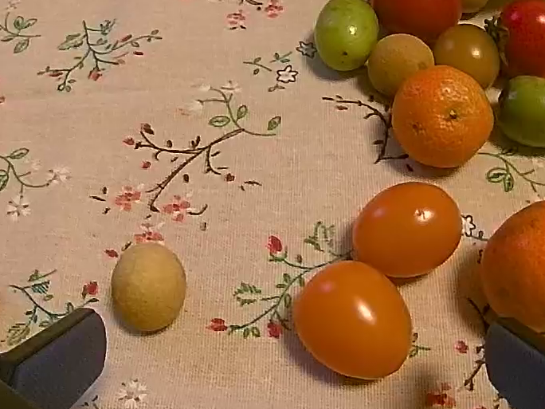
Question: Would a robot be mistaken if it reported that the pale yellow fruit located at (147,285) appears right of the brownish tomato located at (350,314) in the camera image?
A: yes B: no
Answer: A: yes

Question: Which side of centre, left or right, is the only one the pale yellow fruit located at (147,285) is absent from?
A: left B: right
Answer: B: right

